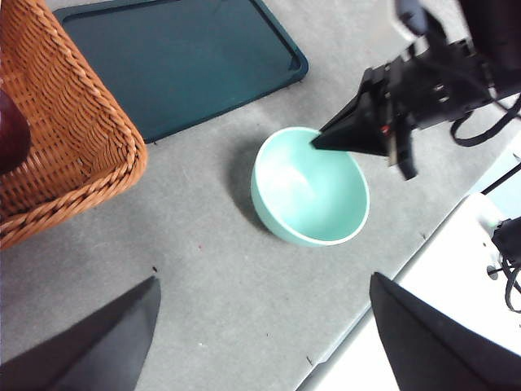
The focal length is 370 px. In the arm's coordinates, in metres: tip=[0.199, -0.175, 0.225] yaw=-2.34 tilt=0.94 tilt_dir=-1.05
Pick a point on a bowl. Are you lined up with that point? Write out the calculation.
Bowl: pixel (310, 191)
Where the gripper would land if lowered vertically: (174, 358)
Offset right in the image: about 0.127 m
Offset up in the image: about 0.174 m
Image right, in the arm's axes = (cos(yaw), sin(yaw)) = (cos(-2.34), sin(-2.34)) = (-0.696, -0.718)
Image up, in the arm's axes = (-sin(yaw), cos(yaw)) = (0.718, -0.696)
Move = offset right * image right + offset up * image up = 0.127 * (-0.696, -0.718) + 0.174 * (0.718, -0.696) = (0.037, -0.212) m
New position = tip + move = (0.199, -0.175) + (0.037, -0.212) = (0.236, -0.387) m
Distance to move = sqrt(0.037^2 + (-0.212)^2) = 0.215 m
Lined up (within 0.02 m)? 0.215 >= 0.02, so no
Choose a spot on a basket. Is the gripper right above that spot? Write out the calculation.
Basket: pixel (87, 155)
Where the gripper would land if lowered vertically: (174, 358)
Offset right in the image: about -0.094 m
Offset up in the image: about 0.147 m
Image right, in the arm's axes = (cos(yaw), sin(yaw)) = (cos(-2.34), sin(-2.34)) = (-0.696, -0.718)
Image up, in the arm's axes = (-sin(yaw), cos(yaw)) = (0.718, -0.696)
Move = offset right * image right + offset up * image up = -0.094 * (-0.696, -0.718) + 0.147 * (0.718, -0.696) = (0.171, -0.035) m
New position = tip + move = (0.199, -0.175) + (0.171, -0.035) = (0.370, -0.210) m
Distance to move = sqrt(0.171^2 + (-0.035)^2) = 0.175 m
Lined up (within 0.02 m)? 0.175 >= 0.02, so no
